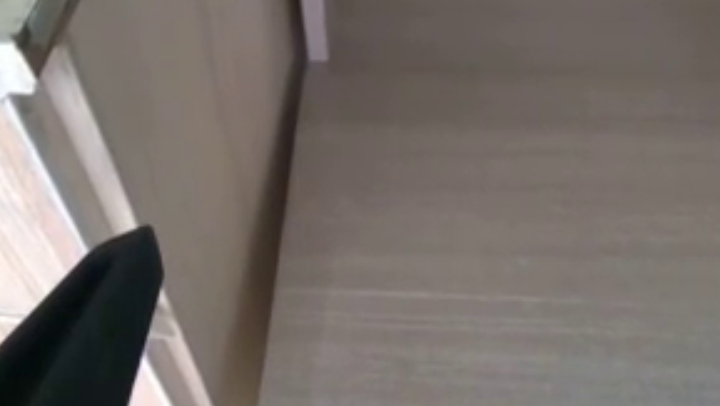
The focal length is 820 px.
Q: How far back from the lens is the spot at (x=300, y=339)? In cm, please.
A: 46.3 centimetres
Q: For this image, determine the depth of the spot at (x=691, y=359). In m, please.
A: 0.452 metres
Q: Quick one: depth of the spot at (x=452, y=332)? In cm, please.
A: 46.4 centimetres
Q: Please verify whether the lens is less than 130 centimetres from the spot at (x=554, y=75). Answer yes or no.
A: Yes
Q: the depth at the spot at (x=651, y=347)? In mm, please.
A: 457 millimetres
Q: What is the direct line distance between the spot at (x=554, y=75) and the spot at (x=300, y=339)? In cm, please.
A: 27.5 centimetres
